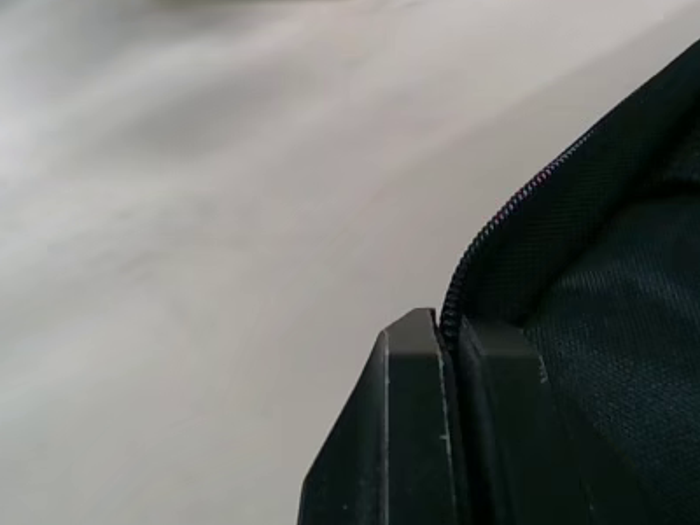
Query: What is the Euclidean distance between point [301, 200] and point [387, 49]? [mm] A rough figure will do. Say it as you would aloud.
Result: sixty-nine millimetres
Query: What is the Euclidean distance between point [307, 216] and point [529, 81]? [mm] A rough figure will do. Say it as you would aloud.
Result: eighty-five millimetres
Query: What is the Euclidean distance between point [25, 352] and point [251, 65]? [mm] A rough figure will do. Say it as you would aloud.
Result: one hundred twenty-three millimetres
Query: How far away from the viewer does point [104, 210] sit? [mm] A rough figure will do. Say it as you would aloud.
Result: two hundred twenty-two millimetres
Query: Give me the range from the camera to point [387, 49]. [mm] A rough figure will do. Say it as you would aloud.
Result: two hundred forty millimetres
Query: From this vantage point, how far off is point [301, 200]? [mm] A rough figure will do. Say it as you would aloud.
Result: two hundred ten millimetres
